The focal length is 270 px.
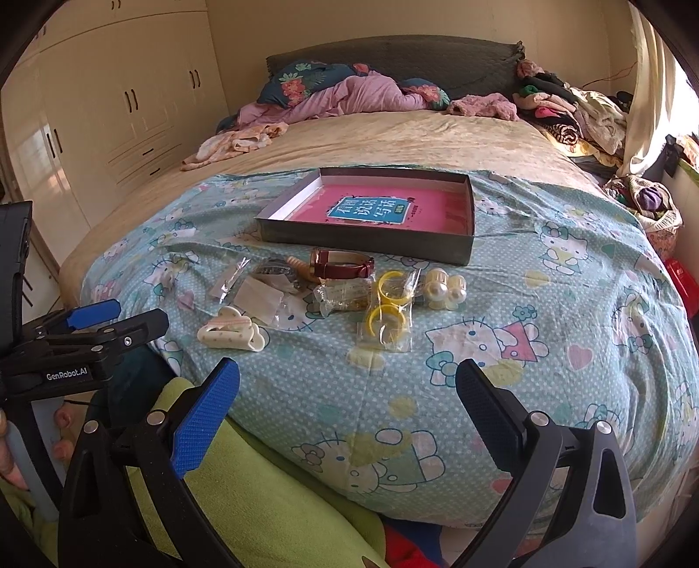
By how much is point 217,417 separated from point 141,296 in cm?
41.2

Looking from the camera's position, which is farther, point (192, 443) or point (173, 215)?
point (173, 215)

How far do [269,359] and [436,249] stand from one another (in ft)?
0.726

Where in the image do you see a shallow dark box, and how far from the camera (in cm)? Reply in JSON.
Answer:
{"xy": [367, 247], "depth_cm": 33.6}

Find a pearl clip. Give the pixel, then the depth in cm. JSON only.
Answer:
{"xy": [446, 286], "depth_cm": 25.5}

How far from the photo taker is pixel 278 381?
238mm

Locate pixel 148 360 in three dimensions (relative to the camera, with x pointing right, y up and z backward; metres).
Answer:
(-0.267, -0.098, -0.276)

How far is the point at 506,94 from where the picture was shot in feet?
4.390

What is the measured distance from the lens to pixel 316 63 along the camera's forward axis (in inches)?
51.29

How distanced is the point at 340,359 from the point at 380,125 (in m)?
1.091

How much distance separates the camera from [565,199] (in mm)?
410

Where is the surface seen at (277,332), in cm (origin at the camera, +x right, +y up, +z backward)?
(-7.3, -4.7, -26.8)

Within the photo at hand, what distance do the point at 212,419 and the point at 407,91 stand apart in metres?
1.780

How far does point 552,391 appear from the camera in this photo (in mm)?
175

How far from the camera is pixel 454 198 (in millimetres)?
429

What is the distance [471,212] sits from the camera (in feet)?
1.102

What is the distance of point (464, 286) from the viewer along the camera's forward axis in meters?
0.255

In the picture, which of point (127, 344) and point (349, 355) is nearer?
point (127, 344)

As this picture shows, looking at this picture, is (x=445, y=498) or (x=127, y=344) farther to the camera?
(x=445, y=498)

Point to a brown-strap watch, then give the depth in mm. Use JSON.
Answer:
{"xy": [343, 264], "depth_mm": 295}
